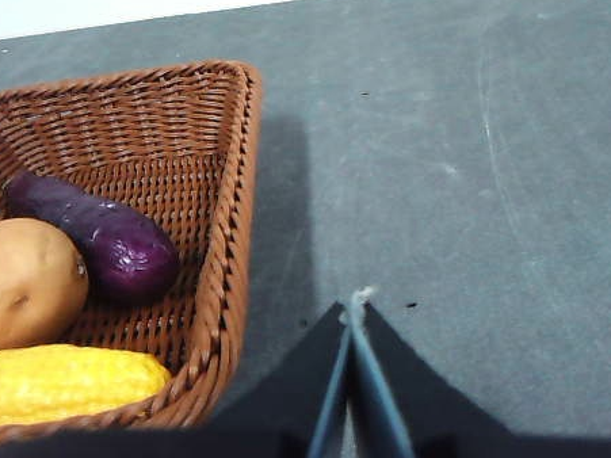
Is the gap between the camera and the basket at (220, 213) smaller than 60 cm? True or false?
true
For my depth test, please say which of the purple eggplant at (98, 233) and the surface at (80, 145) is the farther object. Tell me briefly.
The surface at (80, 145), it's more distant.
Find the distance between the surface at (239, 240) and the camera. Tell me briefly.
About 25.5 cm.
Which of these two is further from the camera: the surface at (91, 416), the surface at (86, 125)? Tell me briefly.
The surface at (86, 125) lies farther out.
Guess how far the surface at (216, 75) is from the lens. Tell me briefly.
About 40.1 cm.
Depth of the surface at (128, 317) from the viewer? Tell me briefly.
Somewhere near 30.2 cm.
How much is the distance from the basket at (220, 213) to the purple eggplant at (98, 233)? Tell me briefly.
Just about 5.9 cm.
what is distance of the surface at (304, 163) to the camera
Tell me briefly.
41.4 cm or so.
